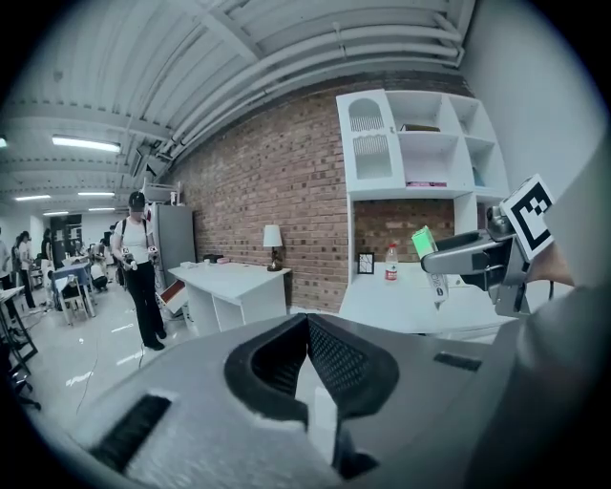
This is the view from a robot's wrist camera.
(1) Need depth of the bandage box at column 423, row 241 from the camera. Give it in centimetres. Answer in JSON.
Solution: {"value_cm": 19.1}
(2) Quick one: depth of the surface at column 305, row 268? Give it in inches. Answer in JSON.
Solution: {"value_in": 47.6}
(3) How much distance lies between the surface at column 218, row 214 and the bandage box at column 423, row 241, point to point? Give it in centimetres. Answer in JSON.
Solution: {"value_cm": 189.6}
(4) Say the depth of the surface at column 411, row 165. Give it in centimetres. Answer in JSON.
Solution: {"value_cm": 76.3}
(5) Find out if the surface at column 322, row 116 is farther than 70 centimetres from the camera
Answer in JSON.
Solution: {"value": true}
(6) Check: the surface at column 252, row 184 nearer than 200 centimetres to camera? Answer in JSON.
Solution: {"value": true}
